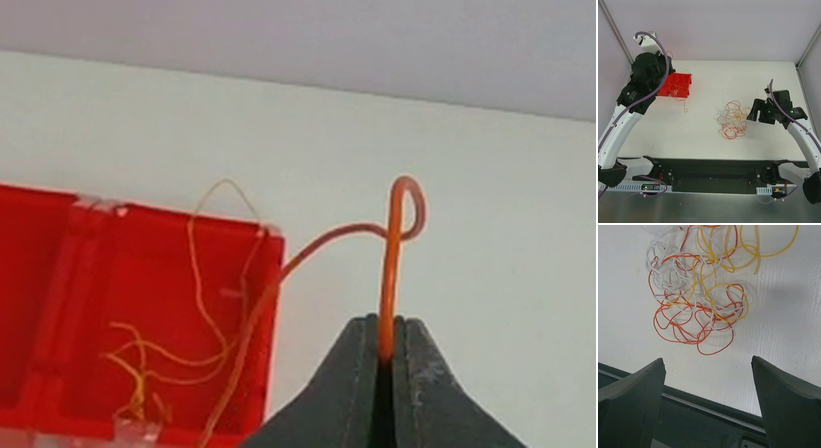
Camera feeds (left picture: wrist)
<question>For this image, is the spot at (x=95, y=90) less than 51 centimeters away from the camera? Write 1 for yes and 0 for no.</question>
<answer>0</answer>
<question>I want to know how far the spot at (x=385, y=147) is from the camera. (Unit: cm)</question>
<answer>Approx. 71.4 centimeters.</answer>
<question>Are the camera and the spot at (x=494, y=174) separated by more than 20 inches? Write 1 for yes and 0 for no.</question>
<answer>1</answer>
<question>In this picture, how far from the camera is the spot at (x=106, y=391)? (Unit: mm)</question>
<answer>Approx. 566 millimeters.</answer>
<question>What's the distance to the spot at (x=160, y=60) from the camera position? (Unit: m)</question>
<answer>Approx. 0.713 meters.</answer>
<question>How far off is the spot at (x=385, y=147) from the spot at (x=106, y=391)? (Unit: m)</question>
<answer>Approx. 0.289 meters.</answer>
